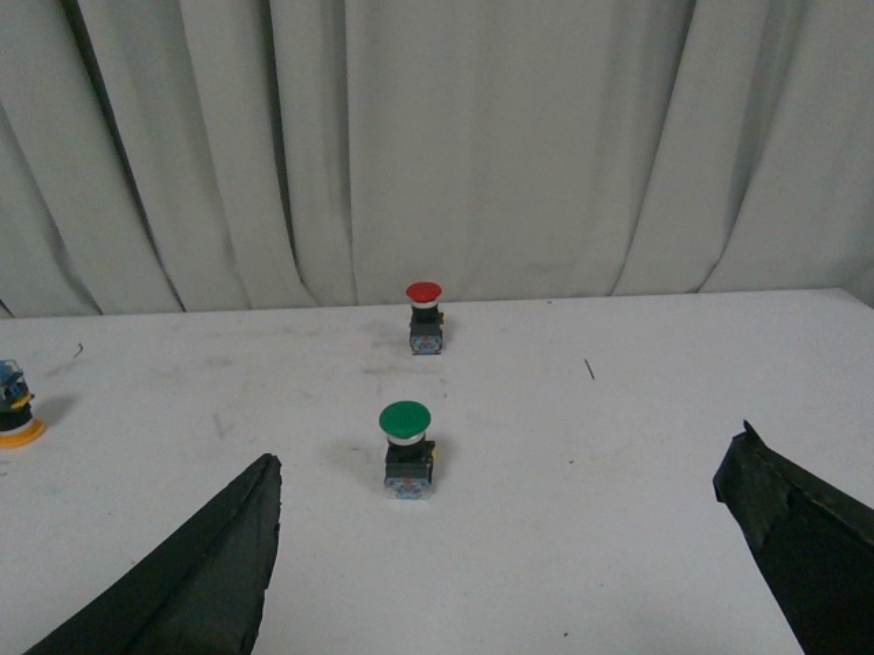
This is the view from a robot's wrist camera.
> My fingers vs the green button: how far apart, left to right?
a: right by 3.3 centimeters
b: left by 3.3 centimeters
b: left by 3.3 centimeters
> How much reach is still needed along the approach axis to get level with the green button?
a: 4.5 centimeters
b: 13.7 centimeters
c: 24.0 centimeters
d: 7.9 centimeters
c: 24.0 centimeters
